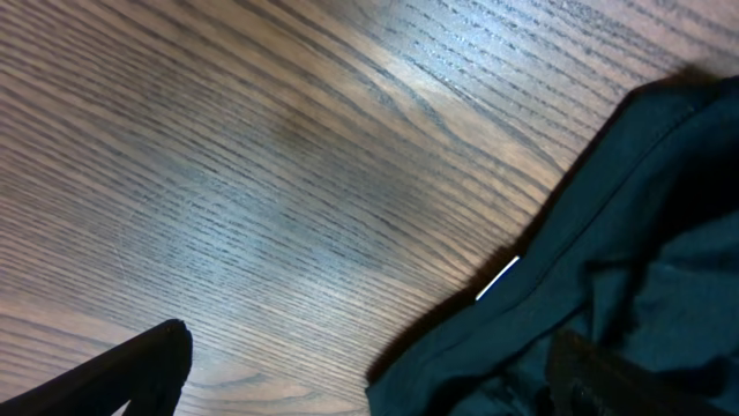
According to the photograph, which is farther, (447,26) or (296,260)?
(296,260)

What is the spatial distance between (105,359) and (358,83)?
0.104 metres

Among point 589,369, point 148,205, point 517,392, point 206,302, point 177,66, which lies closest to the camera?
point 589,369

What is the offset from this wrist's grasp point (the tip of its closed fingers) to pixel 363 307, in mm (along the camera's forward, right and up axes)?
(79, -3, -12)

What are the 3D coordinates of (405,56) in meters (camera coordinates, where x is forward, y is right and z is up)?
(0.126, 0.012, 0.052)

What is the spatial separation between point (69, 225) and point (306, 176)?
0.313 feet

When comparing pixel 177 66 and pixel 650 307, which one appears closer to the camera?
pixel 177 66

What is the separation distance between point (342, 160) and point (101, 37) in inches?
3.39

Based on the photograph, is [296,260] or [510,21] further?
[296,260]

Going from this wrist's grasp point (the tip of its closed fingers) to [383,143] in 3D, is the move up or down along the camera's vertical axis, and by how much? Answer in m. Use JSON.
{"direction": "up", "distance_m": 0.058}

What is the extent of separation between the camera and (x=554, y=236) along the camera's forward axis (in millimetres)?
160

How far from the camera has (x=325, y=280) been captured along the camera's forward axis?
0.165 m

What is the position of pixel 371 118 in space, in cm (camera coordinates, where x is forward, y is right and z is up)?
(13.5, 0.0, 3.3)

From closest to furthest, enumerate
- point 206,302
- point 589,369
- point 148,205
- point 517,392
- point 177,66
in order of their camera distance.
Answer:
point 589,369, point 177,66, point 148,205, point 206,302, point 517,392

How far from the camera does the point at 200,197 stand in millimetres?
144

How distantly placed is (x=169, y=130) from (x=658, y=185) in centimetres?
18.8

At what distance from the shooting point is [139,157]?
13.5 centimetres

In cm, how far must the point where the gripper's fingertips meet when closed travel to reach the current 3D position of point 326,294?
7.6

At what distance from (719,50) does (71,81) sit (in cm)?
22.3

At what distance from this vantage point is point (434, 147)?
14.1 centimetres

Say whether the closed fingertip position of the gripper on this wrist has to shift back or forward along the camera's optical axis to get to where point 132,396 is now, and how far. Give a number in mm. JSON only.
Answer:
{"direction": "back", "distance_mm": 21}

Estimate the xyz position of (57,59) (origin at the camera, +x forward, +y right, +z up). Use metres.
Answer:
(0.119, -0.101, 0.048)

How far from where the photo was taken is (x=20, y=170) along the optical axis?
0.441 feet

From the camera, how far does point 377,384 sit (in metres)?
0.192

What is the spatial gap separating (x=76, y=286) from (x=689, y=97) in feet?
0.828

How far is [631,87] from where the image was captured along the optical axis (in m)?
0.136

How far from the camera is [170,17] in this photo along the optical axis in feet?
0.381
